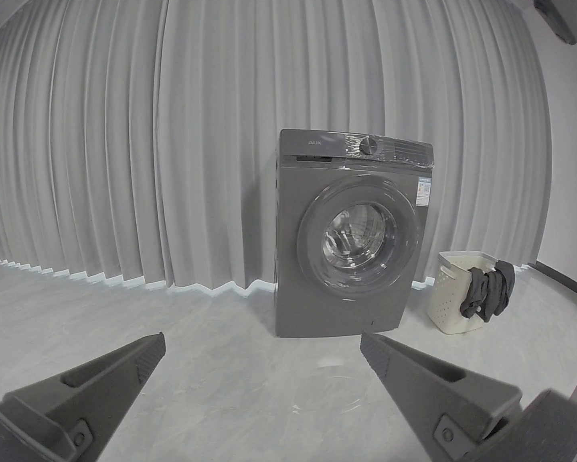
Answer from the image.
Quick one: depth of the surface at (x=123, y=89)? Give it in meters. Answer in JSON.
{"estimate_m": 0.850}
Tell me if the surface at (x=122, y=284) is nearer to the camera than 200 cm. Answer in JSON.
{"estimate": true}
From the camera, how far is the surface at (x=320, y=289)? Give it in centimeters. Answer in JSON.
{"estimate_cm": 80.8}
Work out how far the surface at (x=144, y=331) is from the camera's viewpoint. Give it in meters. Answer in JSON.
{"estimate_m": 0.793}
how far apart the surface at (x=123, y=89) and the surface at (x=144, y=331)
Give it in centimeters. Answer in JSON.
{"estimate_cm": 137.4}
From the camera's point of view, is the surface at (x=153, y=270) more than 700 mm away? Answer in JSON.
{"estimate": true}
